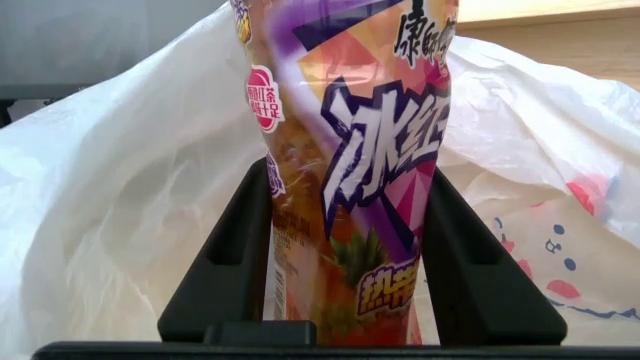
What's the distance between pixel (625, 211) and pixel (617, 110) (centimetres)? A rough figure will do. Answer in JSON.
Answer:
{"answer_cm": 6}
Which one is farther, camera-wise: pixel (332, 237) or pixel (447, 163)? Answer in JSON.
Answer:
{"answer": "pixel (447, 163)"}
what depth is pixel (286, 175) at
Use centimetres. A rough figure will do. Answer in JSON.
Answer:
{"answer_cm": 9}
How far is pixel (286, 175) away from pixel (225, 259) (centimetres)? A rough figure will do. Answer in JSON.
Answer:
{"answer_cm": 3}
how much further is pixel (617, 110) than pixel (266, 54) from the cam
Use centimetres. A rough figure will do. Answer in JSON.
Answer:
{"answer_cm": 12}
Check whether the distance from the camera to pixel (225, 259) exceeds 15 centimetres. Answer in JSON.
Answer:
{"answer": false}
